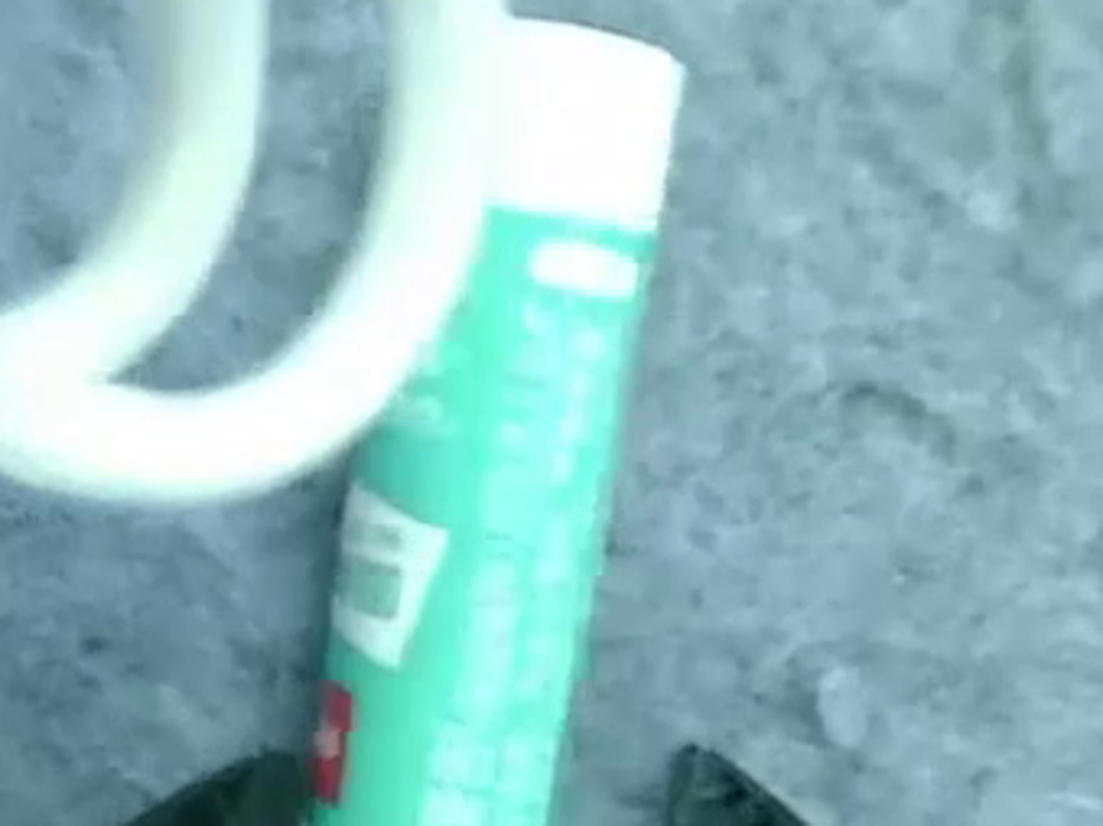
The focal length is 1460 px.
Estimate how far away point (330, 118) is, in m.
0.120
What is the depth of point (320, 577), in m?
0.123
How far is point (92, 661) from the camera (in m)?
0.126
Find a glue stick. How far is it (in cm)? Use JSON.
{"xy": [476, 622], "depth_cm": 10.9}
